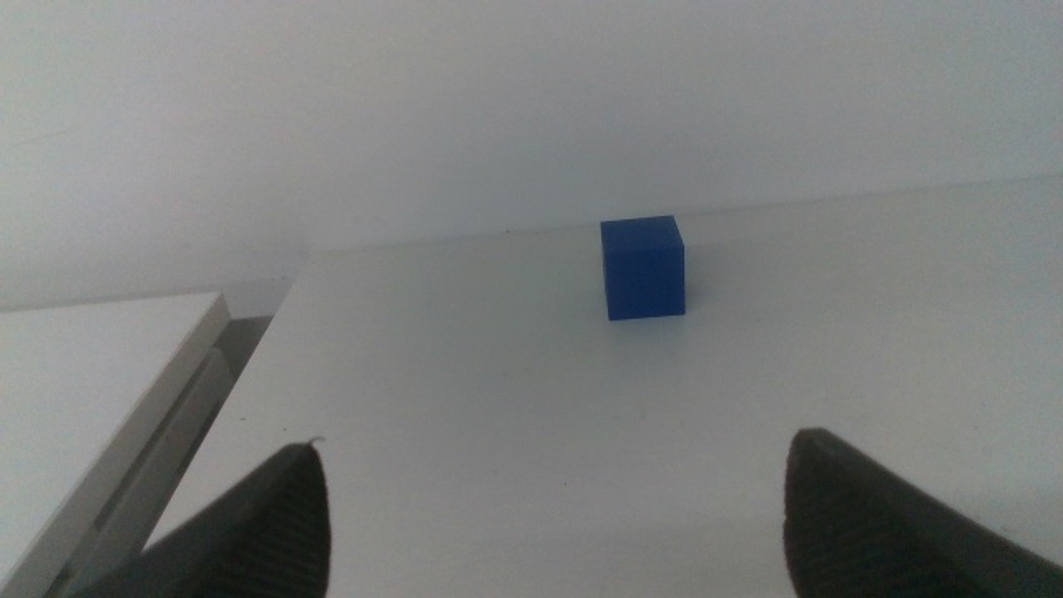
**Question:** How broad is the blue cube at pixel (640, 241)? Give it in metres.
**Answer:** Just about 0.050 metres.

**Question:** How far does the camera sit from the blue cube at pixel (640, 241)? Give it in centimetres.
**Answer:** About 49.2 centimetres.

